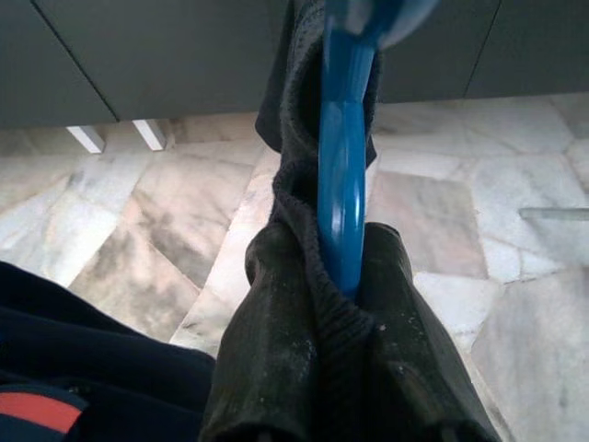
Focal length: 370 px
If you measured straight from the spot at <584, 202> to the spot at <216, 238> with a ruler, what would you get?
A) 174.8 cm
B) 123.1 cm
C) 86.7 cm
Answer: C
is the camera less than 50 cm away from the spot at <503, 195>
A) No
B) Yes
Answer: A
In three-dimensional space, how far apart are the spot at <118, 175> and the spot at <353, 187>?
A) 108.2 cm
B) 58.9 cm
C) 17.4 cm
D) 32.0 cm
Answer: A
What's the camera's distance to the spot at <459, 122>?
A) 20.9 cm
B) 97.0 cm
C) 45.1 cm
Answer: B
Guess how far the spot at <118, 175> is from the lens.
A) 155.9 cm
B) 102.0 cm
Answer: B
Using depth, how far is the spot at <565, 300> from the spot at <459, 122>?
A) 49.5 cm
B) 197.2 cm
C) 24.8 cm
D) 98.8 cm
Answer: A
Depth-wise, the spot at <353, 187> or the spot at <216, 238>: which comes first?
A) the spot at <353, 187>
B) the spot at <216, 238>
Answer: A
How far away from the viewer does the spot at <584, 202> sit?
A) 13.3 cm
B) 24.6 cm
C) 84.0 cm
D) 45.4 cm
Answer: C
